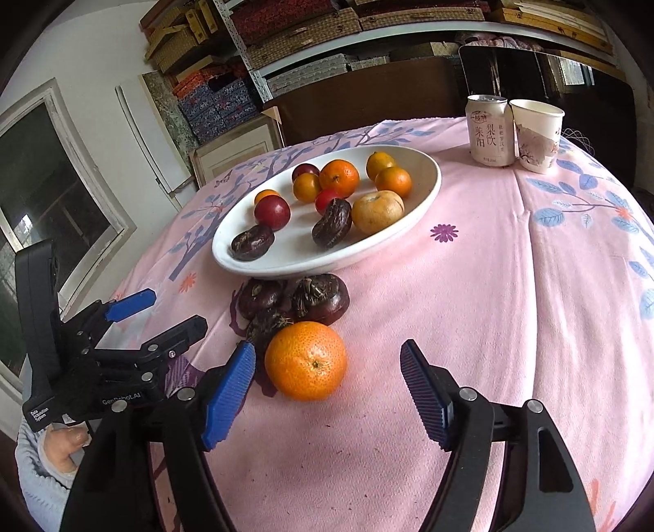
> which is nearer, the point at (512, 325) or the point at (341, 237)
the point at (512, 325)
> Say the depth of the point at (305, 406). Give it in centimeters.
14.3 centimeters
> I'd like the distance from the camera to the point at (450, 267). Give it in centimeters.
17.6 centimeters
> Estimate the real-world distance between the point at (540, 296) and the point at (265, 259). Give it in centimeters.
23.9 centimeters
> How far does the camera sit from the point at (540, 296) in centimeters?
12.7 centimeters
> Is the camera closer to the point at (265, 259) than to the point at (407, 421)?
no
